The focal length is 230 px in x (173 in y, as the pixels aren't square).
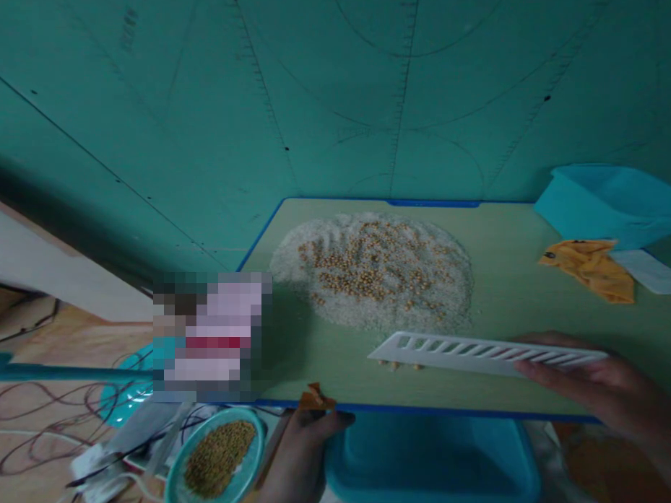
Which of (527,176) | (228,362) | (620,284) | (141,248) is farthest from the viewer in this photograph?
(141,248)

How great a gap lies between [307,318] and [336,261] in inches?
4.36

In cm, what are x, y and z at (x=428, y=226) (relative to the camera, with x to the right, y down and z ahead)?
(16.7, -6.1, 38.8)

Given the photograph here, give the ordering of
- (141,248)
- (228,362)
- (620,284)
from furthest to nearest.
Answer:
(141,248), (620,284), (228,362)

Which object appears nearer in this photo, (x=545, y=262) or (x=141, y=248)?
(x=545, y=262)

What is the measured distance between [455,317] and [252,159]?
48.7 centimetres

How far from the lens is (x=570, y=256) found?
304mm

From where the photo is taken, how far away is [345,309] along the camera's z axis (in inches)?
11.12

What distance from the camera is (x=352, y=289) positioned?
0.298 meters

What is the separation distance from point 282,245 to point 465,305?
0.295 meters

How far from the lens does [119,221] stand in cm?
70.6

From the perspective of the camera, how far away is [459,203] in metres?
0.445

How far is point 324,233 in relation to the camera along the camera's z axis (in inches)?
15.40

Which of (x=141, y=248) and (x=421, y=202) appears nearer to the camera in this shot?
(x=421, y=202)

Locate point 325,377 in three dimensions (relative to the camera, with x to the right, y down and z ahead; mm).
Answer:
(-9, 171, 236)

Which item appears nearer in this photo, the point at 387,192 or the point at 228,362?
the point at 228,362

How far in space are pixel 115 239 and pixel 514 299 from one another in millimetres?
1056

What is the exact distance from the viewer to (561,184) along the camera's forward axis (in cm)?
33.6

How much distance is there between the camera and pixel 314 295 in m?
0.302

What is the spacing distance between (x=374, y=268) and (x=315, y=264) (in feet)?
0.284

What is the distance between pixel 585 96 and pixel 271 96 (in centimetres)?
44.2

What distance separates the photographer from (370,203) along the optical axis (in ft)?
1.563

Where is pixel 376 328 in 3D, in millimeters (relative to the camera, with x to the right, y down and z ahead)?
(49, 122, 267)
